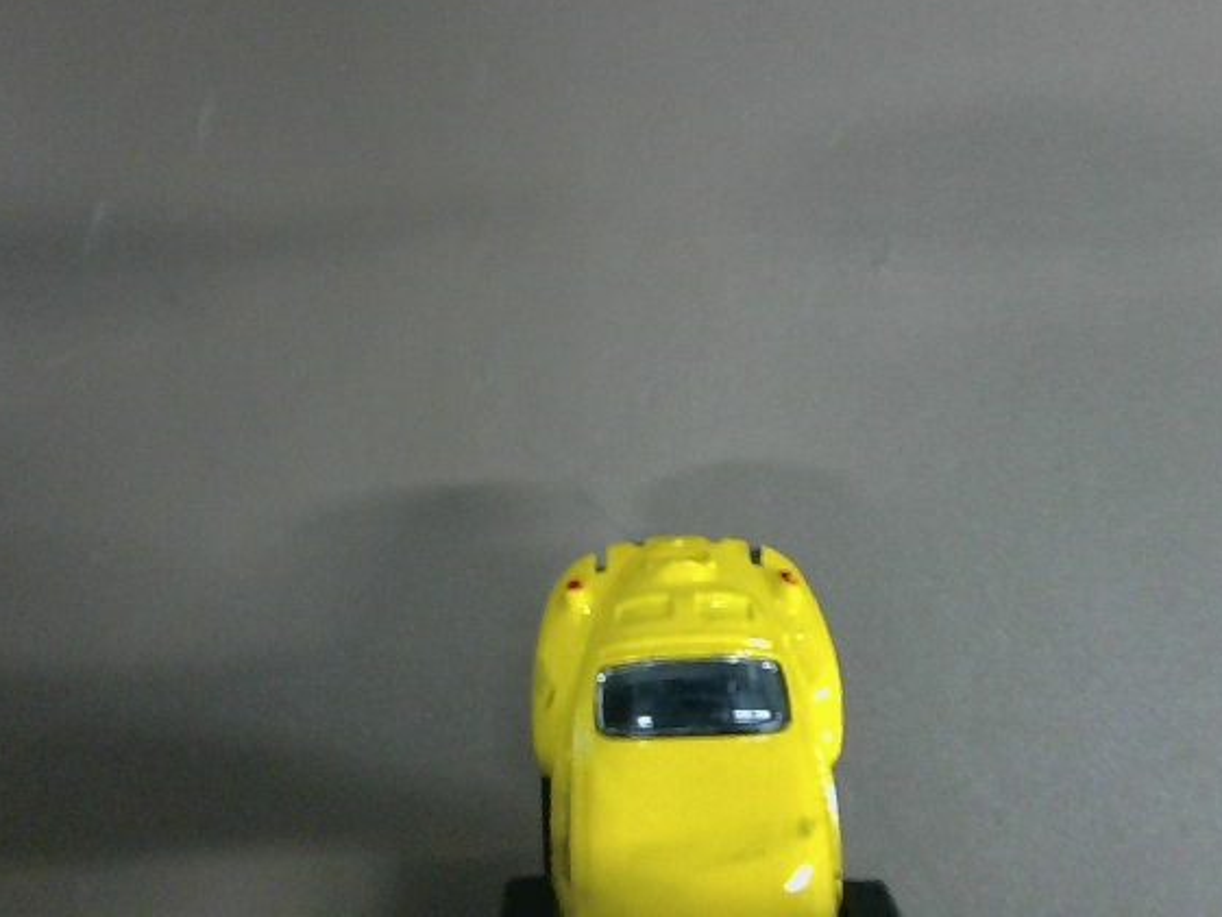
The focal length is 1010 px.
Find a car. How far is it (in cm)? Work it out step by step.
Location: (685, 667)
Edges: (532, 726), (841, 726)
Span in the image = 841 - 532 = 309 px
True span ≈ 4.3 cm
Distance from the camera = focal length × true span / span in the image = 1010 × 4.3 / 309 = 14.1 cm
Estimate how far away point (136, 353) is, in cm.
21.2
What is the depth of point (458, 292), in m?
0.216
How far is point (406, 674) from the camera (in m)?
0.203
